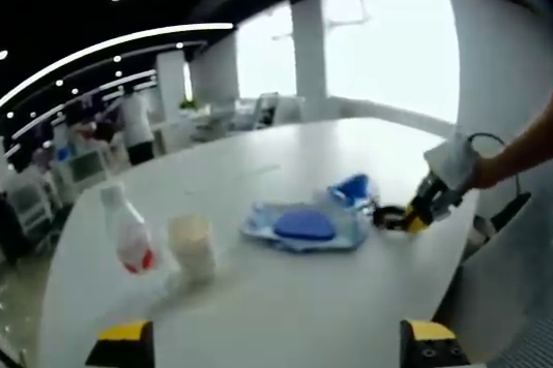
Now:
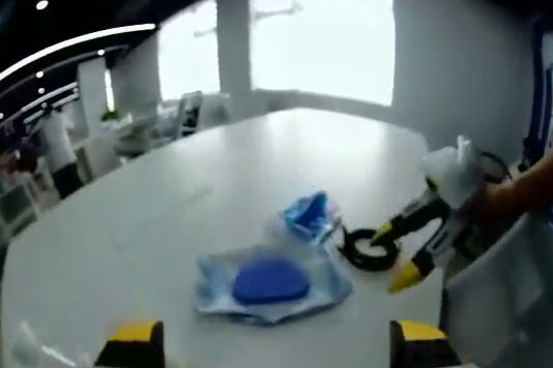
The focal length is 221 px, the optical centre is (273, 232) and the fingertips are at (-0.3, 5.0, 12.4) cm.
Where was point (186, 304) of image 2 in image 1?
[237, 231]
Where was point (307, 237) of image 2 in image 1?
[342, 202]
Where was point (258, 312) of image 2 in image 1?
[289, 242]
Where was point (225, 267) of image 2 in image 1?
[272, 210]
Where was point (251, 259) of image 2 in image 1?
[293, 209]
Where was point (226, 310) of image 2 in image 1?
[266, 236]
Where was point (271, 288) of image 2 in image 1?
[304, 229]
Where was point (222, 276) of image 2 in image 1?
[268, 215]
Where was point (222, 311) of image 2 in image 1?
[263, 236]
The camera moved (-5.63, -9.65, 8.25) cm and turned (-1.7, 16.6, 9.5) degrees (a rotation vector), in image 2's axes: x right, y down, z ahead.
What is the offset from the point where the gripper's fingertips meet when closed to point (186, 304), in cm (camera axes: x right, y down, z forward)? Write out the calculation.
In image 1: (237, 231)
Lens distortion: too large to triangulate
Estimated depth ~ 28.9 cm
Right of the camera ~ -12.5 cm
Down from the camera ~ 10.4 cm
From the fingertips = (right, down, depth) - fingertips = (-12.5, 10.4, 28.9) - (-0.3, 5.0, 12.4) = (-12.2, 5.4, 16.5) cm
Is that point where the fingertips would close? no
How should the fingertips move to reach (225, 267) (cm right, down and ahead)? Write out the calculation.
In image 1: (272, 210)
Lens distortion: small
Corrected for the turn = (272, 210) rotated by (1.7, -16.6, -9.5) degrees = (202, 208)
Parallax in y = 208 - 267 = -59 px
Pixels from centre = 208 - 232 = -24 px
Depth = (focal length * move down - pixels from centre * move ahead) / parallax = (221 * (-9.65) - (-24) * 8.25) / (-59) = (-2132.65 - (-198)) / (-59) = -1934.65 / (-59) = 32.8 cm
Right of the camera ~ -7.4 cm
Down from the camera ~ 5.3 cm
From the fingertips = (right, down, depth) - fingertips = (-7.4, 5.3, 32.8) - (-0.3, 5.0, 12.4) = (-7.1, 0.3, 20.4) cm
Is that point where the fingertips would close? no
